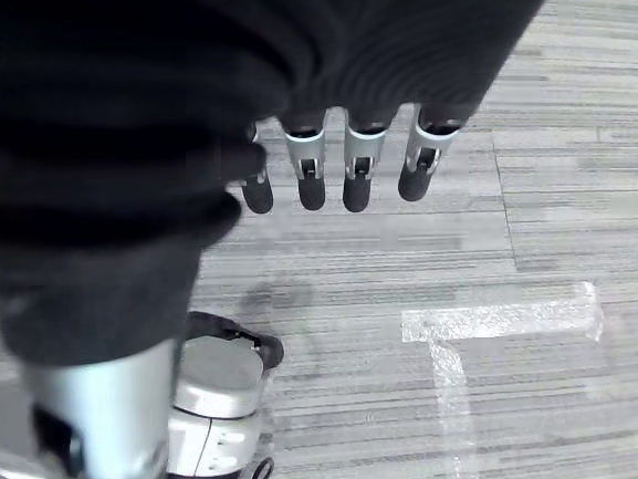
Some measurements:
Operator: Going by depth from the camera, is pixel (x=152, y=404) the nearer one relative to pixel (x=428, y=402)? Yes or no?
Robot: yes
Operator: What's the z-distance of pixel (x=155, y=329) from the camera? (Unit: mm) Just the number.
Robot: 73
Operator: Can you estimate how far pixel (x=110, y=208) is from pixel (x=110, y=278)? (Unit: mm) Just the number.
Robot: 13
